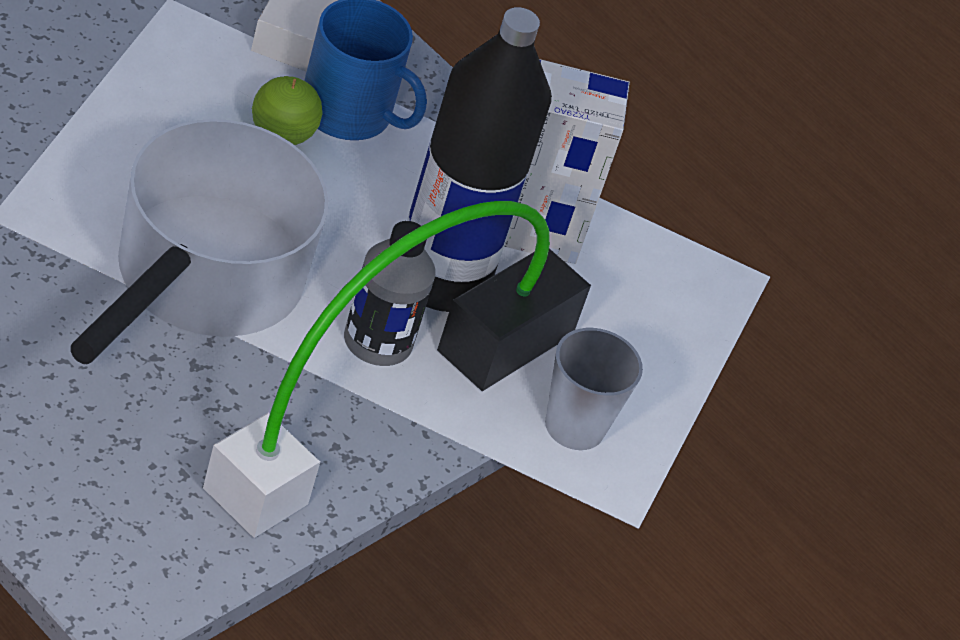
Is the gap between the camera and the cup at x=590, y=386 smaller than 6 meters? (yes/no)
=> Yes
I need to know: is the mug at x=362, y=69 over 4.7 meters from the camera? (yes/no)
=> No
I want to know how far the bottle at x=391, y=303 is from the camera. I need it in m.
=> About 2.70 meters
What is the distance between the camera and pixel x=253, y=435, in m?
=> About 2.60 meters
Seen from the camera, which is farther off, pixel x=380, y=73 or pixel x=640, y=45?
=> Pixel x=640, y=45
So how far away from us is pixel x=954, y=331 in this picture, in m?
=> About 4.11 meters
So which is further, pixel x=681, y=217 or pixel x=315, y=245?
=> Pixel x=681, y=217
